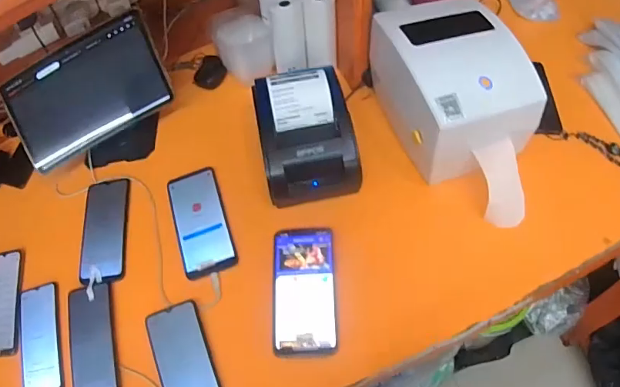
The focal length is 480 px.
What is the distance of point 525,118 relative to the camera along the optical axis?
1.893 ft

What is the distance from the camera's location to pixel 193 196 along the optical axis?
0.675m

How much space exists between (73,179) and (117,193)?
0.101 m

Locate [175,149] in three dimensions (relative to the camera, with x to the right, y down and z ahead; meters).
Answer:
(-0.210, -0.071, 0.721)

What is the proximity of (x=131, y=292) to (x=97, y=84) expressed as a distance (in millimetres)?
312

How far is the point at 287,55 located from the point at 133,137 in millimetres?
282

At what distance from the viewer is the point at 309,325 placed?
56.2 cm

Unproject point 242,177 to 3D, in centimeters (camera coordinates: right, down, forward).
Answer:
(-9.7, -2.4, 68.6)

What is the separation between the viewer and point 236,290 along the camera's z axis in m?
0.598

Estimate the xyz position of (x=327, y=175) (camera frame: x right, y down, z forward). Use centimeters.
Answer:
(2.4, -2.4, 64.0)

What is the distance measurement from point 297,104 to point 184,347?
0.346 meters

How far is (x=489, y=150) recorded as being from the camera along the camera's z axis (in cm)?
59.1

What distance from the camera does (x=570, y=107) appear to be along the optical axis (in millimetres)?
710

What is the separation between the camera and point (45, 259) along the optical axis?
0.645m

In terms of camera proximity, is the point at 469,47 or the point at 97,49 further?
the point at 97,49

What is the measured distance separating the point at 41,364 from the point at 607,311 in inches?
45.35

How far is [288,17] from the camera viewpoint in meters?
0.677

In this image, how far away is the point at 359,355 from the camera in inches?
21.31

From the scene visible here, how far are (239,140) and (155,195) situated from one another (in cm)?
15.2
